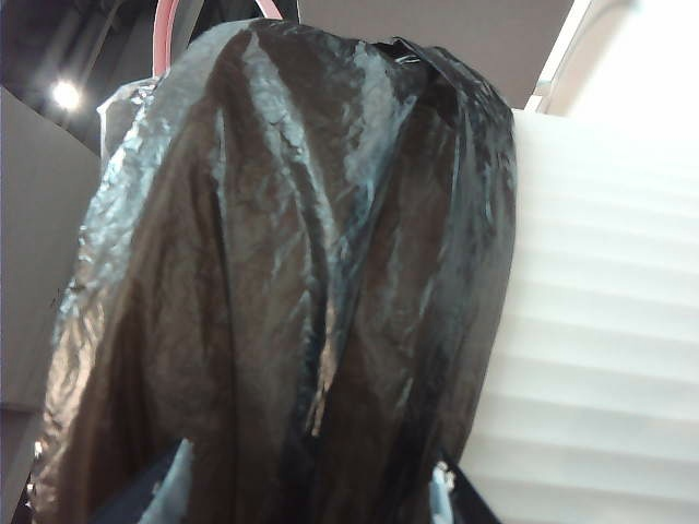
### What's the approach distance from the fingertips to the wrinkled black garbage bag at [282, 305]?
roughly 21mm

### To line the hand up with the wrinkled black garbage bag, how far left or right, and how far up or down?
7mm left and 20mm up

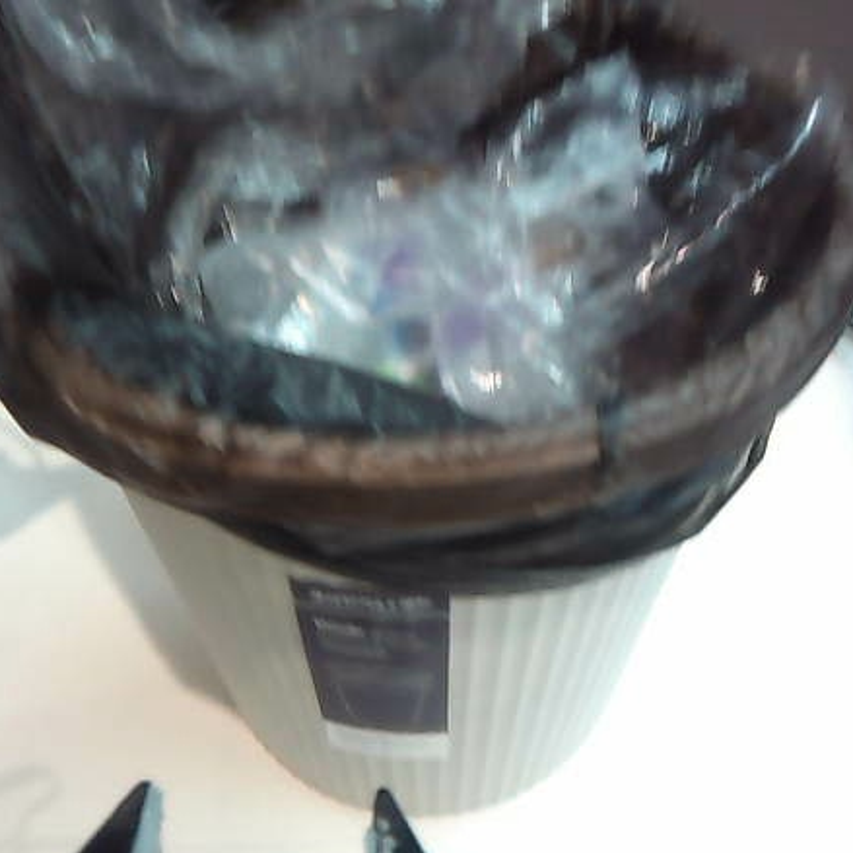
### What's the approach distance from the fingertips to the wrinkled black garbage bag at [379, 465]?
roughly 83mm

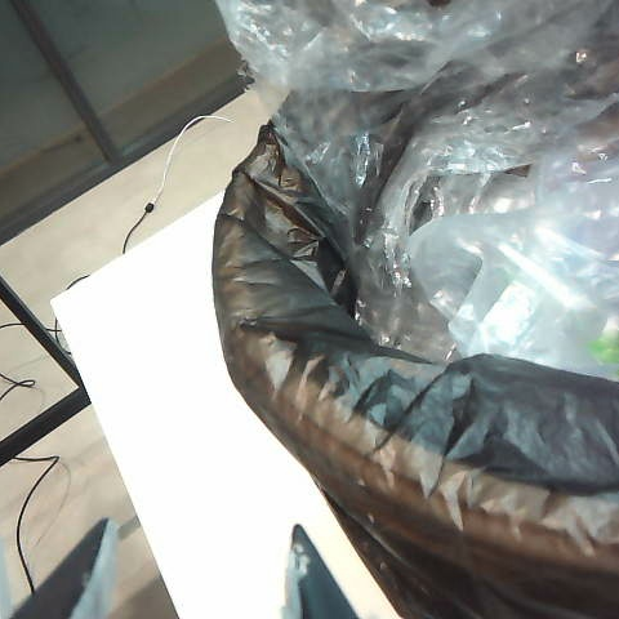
### What's the approach distance from the fingertips to the wrinkled black garbage bag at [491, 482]?
roughly 12mm

